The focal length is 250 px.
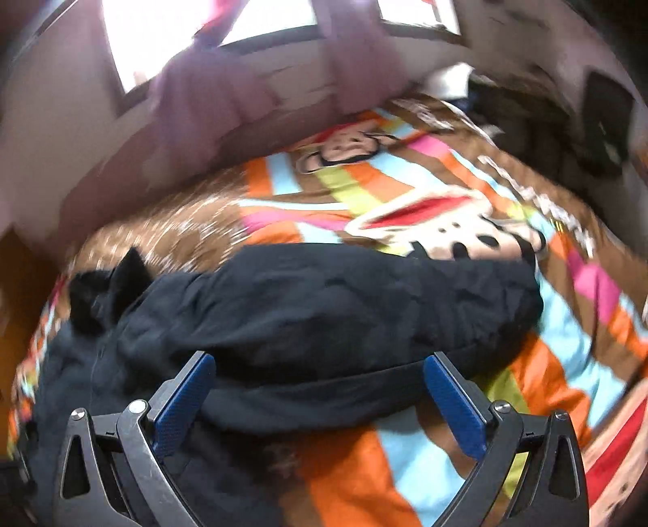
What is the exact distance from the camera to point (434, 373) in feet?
0.325

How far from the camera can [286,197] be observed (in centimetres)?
53.5

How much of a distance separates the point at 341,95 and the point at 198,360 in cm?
105.6

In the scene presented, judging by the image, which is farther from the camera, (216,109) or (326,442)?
(216,109)

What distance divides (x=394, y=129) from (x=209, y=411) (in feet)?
2.978

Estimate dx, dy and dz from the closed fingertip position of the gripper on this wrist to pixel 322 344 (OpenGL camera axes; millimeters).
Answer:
(1, -13, -66)

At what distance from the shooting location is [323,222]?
0.388 meters

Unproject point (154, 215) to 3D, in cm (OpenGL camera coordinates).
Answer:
(-56.6, 22.8, -69.3)

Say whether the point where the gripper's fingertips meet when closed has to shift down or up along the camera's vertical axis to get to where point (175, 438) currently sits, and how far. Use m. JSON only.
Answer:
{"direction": "down", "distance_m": 0.022}

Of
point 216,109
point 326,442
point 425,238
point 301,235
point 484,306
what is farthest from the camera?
point 216,109

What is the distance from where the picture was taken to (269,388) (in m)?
0.168

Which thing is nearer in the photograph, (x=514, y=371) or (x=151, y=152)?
(x=514, y=371)

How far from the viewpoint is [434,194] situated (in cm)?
45.4

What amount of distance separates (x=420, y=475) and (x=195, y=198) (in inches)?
32.22

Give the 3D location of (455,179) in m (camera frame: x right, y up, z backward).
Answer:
(0.320, 0.243, -0.491)

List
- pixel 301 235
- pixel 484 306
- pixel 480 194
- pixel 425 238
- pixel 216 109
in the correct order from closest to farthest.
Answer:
pixel 484 306, pixel 301 235, pixel 425 238, pixel 480 194, pixel 216 109

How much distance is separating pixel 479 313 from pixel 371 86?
3.204ft

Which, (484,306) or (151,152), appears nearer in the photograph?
(484,306)

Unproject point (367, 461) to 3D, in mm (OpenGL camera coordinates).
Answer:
(36, -134, -148)

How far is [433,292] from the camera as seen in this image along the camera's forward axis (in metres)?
0.261

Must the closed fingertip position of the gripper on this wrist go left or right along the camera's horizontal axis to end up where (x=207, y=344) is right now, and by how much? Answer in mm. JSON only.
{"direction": "left", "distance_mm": 91}

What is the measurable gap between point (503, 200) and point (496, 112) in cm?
68.2

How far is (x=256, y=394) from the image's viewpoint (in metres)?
0.163

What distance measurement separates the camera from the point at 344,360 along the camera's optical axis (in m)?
0.192

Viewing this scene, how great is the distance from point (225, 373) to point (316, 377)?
7.1 cm

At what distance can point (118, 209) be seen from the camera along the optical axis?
815 millimetres

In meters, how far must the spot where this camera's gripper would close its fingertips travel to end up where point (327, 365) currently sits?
0.065
